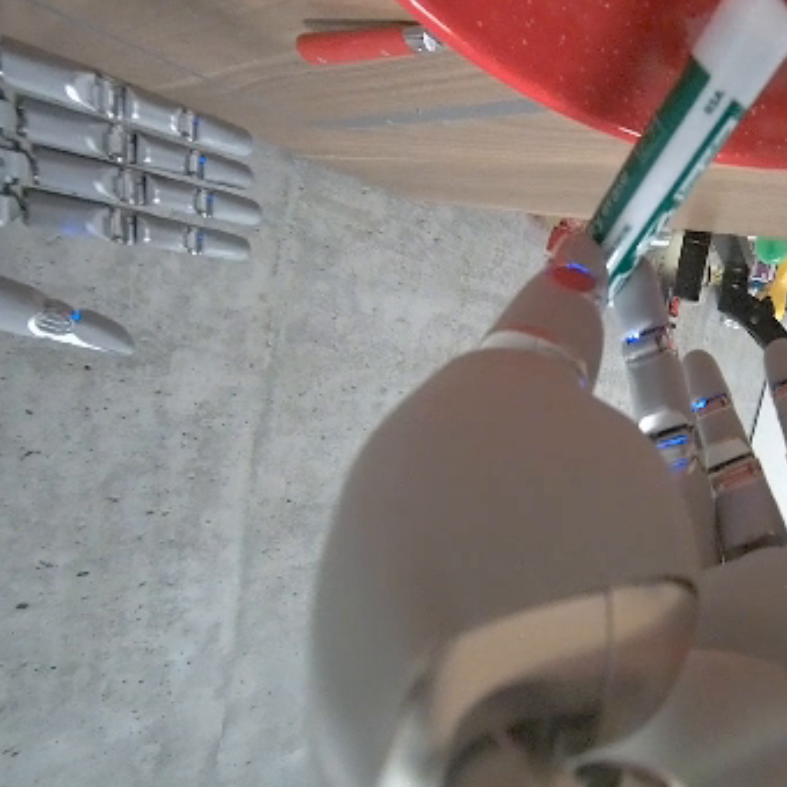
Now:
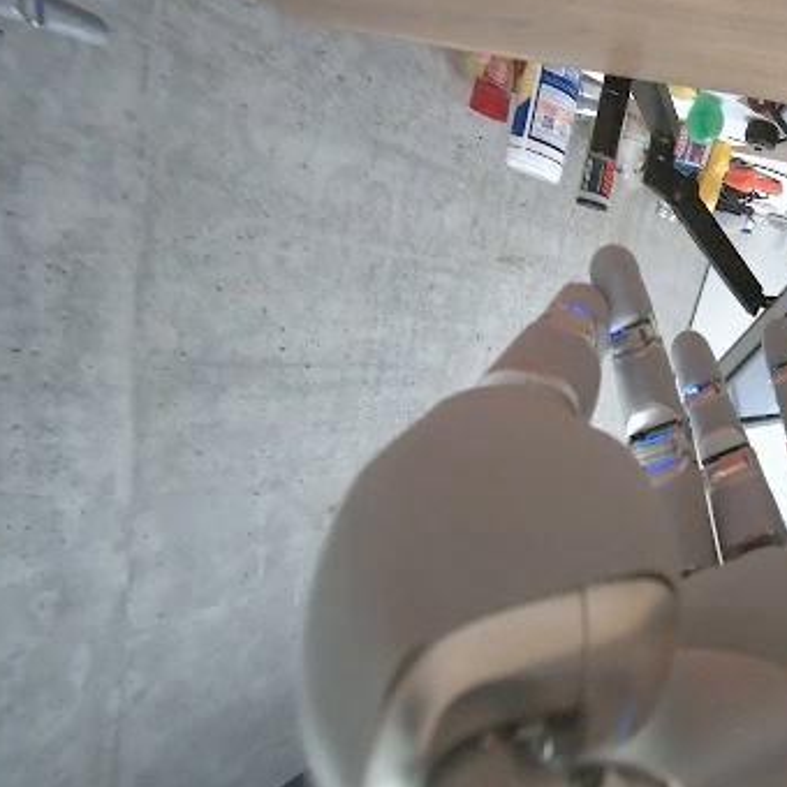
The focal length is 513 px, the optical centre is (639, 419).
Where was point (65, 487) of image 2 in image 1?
[178, 638]
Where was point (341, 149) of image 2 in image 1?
[434, 300]
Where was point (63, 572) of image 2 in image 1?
[166, 724]
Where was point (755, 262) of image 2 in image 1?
out of view
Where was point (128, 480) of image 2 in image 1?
[231, 626]
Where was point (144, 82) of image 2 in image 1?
[275, 267]
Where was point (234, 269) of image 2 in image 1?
[338, 418]
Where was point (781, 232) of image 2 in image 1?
out of view
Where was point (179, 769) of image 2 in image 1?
out of view
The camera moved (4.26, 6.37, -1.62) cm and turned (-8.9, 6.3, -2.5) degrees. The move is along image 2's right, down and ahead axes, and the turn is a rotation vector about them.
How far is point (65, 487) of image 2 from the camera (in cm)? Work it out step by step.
Same point in image 1: (178, 638)
Lens distortion: small, but non-square pixels can throw off triangulation
Depth ≈ 73.9 cm
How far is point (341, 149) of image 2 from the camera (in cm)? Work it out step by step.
Same point in image 1: (434, 300)
Lens distortion: small, but non-square pixels can throw off triangulation
Depth ≈ 88.7 cm
